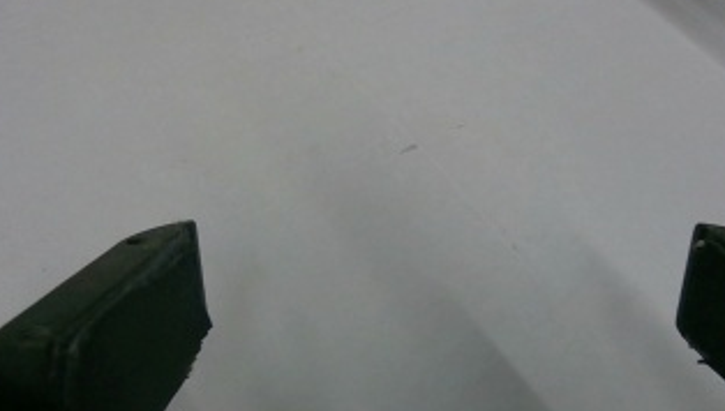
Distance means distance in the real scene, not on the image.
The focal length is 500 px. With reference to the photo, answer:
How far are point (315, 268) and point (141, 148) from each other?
0.059 meters

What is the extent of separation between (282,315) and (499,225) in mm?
64

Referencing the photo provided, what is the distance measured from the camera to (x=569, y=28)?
18.3 cm

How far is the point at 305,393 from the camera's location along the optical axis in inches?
4.52

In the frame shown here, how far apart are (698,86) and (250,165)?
0.161 m

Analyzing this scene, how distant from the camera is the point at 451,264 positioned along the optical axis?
0.436ft

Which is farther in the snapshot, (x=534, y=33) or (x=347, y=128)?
(x=534, y=33)

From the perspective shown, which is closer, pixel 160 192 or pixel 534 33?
pixel 160 192

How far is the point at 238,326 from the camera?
0.121 m

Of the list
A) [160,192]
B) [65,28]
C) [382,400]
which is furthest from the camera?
[65,28]

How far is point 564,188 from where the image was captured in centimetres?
14.8

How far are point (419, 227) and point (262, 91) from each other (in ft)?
0.210

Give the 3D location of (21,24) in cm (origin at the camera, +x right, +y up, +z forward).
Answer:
(-10.3, 5.5, 16.0)

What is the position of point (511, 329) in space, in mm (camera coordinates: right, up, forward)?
(38, -32, 126)

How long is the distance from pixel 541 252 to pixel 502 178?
0.082 ft

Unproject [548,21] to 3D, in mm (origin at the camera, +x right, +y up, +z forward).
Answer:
(70, 69, 184)

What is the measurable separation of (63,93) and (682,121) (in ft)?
0.644

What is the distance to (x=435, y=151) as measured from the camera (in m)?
0.150

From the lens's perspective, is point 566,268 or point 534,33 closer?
point 566,268

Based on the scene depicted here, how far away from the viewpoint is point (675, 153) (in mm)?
158

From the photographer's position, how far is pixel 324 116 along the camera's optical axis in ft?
0.501

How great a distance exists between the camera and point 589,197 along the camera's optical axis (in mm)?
147

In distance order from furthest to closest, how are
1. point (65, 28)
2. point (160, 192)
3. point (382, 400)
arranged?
point (65, 28) → point (160, 192) → point (382, 400)
